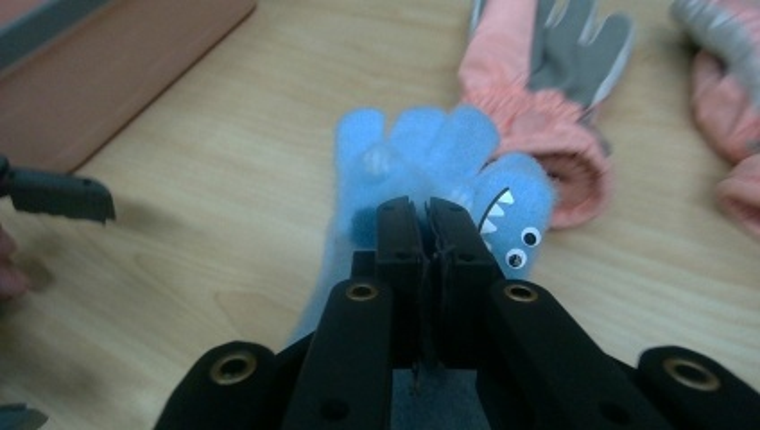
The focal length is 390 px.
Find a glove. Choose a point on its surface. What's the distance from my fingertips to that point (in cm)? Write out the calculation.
Where the fingertips would meet: at (410, 237), depth ≈ 11.2 cm
Glove: at (542, 67), depth ≈ 23.4 cm
Ahead = object depth - fingertip depth = 23.4 - 11.2 = 12.2 cm
Right of the fingertips ≈ 8.9 cm
Down from the fingertips ≈ -9.6 cm
Straight-line distance = √(ahead² + right² + down²) = √(12.2² + 8.9² + (-9.6)²) = 17.9 cm
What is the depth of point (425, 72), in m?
0.296
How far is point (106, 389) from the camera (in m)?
0.185
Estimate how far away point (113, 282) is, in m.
0.216
